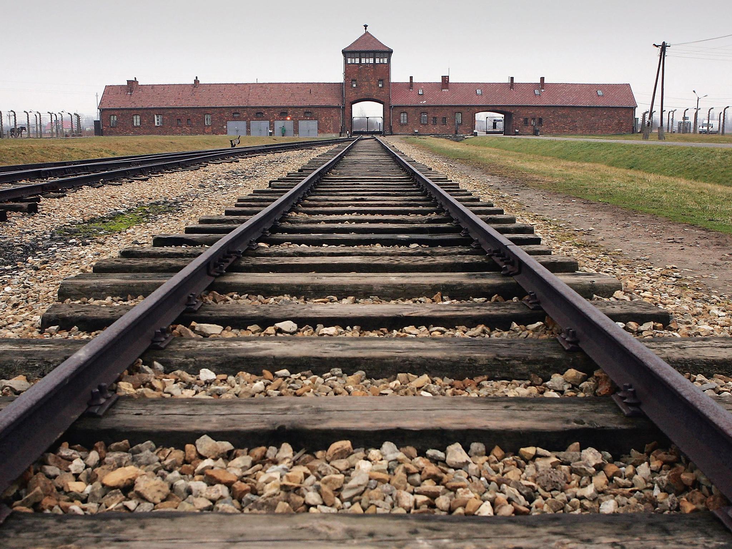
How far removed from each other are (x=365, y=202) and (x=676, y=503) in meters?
5.67

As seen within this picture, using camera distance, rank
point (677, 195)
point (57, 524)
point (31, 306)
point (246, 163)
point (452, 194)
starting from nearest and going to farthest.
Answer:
point (57, 524) < point (31, 306) < point (452, 194) < point (677, 195) < point (246, 163)

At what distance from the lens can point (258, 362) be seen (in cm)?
240

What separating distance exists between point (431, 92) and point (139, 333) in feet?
231

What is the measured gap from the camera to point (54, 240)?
587cm

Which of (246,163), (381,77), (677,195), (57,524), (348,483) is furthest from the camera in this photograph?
(381,77)

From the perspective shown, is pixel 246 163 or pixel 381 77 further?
pixel 381 77

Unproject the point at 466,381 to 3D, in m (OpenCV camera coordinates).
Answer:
(0.39, 0.42, 2.31)

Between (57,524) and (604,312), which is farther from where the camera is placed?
(604,312)

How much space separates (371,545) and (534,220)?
6388 millimetres

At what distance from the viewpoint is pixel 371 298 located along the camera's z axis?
340 centimetres

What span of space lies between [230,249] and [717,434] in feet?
10.2

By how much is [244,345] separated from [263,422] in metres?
0.67

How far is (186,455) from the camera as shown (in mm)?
1813

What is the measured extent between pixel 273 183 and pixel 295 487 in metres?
7.36

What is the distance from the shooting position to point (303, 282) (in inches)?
136

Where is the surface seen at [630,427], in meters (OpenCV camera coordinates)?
(0.83, 0.48, 1.86)

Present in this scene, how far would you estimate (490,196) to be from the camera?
9719 mm

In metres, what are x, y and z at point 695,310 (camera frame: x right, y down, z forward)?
(2.00, 0.22, 3.61)

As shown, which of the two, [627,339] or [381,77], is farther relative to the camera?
[381,77]

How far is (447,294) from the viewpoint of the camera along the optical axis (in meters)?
3.45

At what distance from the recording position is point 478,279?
11.6 ft

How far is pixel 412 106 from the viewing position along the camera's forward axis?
6662cm
